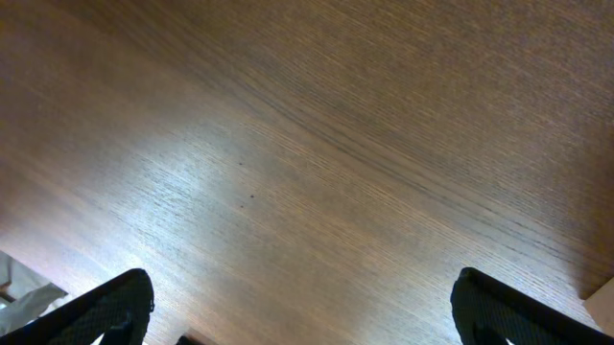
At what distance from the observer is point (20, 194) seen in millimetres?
398

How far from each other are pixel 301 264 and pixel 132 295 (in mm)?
234

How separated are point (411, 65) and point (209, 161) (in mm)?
195

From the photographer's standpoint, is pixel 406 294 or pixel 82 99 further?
pixel 82 99

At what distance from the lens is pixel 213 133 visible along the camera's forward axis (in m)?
0.286

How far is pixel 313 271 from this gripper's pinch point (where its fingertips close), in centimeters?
22.1

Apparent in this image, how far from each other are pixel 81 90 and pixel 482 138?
37.3 cm

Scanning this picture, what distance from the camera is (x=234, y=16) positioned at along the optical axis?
24.5 centimetres

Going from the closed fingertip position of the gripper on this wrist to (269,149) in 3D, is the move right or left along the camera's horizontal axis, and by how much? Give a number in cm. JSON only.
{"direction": "left", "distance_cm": 3.4}

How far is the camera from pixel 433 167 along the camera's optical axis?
0.241 m

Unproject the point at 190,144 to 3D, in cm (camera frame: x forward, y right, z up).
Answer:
(29.7, -11.3, 2.8)

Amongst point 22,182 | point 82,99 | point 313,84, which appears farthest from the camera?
point 22,182

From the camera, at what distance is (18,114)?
1.150 feet

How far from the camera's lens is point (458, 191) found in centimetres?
24.1

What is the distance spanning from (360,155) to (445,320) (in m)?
0.174

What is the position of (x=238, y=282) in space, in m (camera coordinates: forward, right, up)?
(0.342, -0.077, -0.120)

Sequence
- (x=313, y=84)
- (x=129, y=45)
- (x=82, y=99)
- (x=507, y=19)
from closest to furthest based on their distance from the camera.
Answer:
(x=507, y=19), (x=313, y=84), (x=129, y=45), (x=82, y=99)

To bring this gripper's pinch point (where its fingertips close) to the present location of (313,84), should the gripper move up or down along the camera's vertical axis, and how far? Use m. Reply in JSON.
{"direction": "up", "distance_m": 0.104}

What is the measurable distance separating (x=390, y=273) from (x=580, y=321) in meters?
0.150

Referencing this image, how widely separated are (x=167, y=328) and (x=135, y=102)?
0.968ft

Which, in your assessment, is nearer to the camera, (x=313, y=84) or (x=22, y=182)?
(x=313, y=84)

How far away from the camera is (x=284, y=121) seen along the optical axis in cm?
26.3

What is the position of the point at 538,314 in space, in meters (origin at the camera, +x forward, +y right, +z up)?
(0.064, 0.048, -0.029)

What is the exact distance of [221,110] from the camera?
0.906ft

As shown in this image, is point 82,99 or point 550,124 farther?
point 82,99

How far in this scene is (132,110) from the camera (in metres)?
0.304

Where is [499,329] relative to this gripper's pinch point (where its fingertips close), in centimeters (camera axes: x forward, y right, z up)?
(-2.1, 4.7, -0.4)
